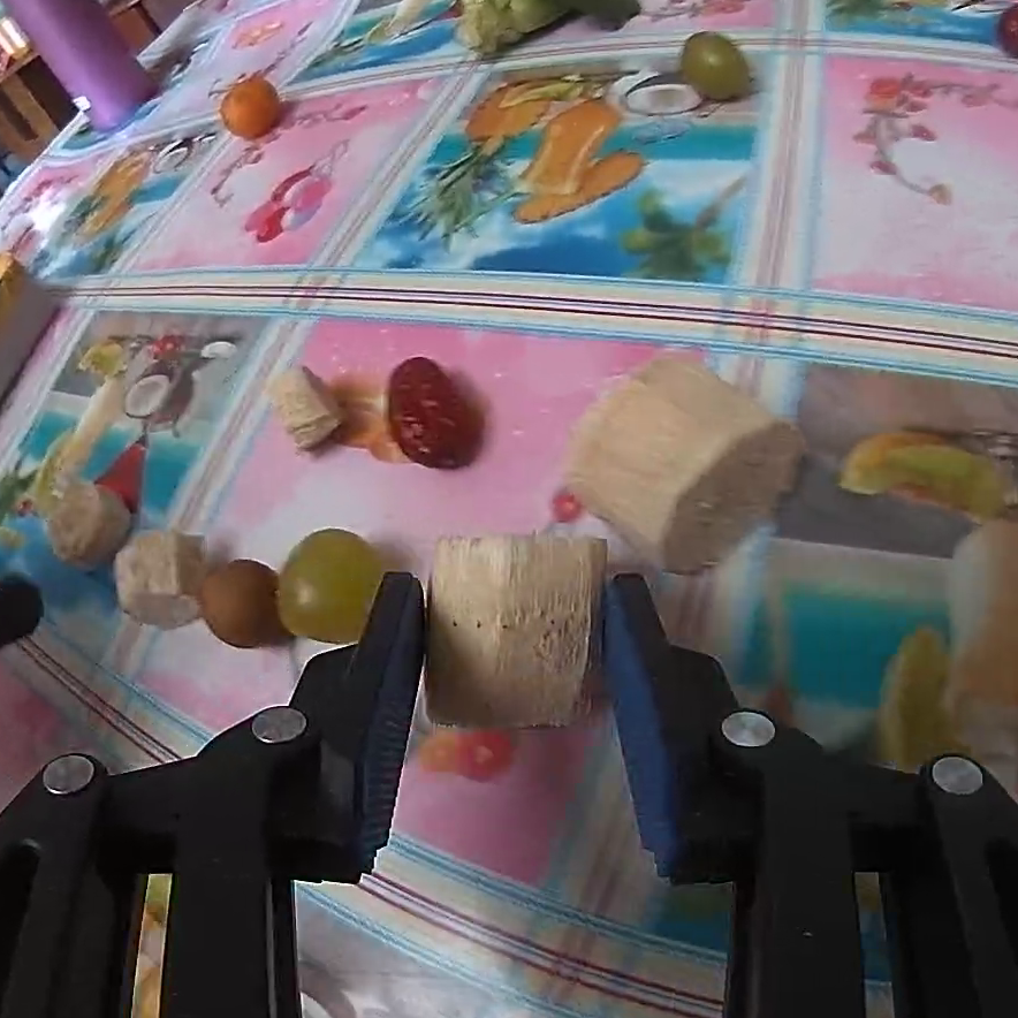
Question: If the brown fruit seen at (241, 604) and the green fruit seen at (715, 65) were packed in a box in reverse order from how the photo shows them, which side would the brown fruit seen at (241, 604) be on, left or right?
Answer: right

Question: In 'the green fruit seen at (715, 65) is ___ the camera than the green grape seen at (333, 586)', which phrase, farther from or closer to, would make the sentence right?
Answer: farther from

Question: Suppose the picture is drawn on a screen starting at its top row. Which shows up first, the green fruit seen at (715, 65) or the green grape seen at (333, 586)?
Answer: the green fruit

Question: Would the lens need a longer focus distance for the green grape seen at (333, 586) than for the green fruit seen at (715, 65)?
Answer: no

